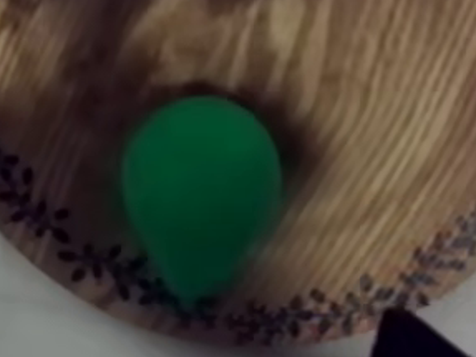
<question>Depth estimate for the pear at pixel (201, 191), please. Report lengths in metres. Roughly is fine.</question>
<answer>roughly 0.23 metres</answer>
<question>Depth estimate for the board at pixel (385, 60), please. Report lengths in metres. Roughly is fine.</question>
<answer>roughly 0.26 metres</answer>
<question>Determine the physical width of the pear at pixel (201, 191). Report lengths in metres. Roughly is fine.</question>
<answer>roughly 0.06 metres</answer>
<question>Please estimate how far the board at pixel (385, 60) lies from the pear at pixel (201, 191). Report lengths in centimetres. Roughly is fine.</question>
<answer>roughly 10 centimetres</answer>
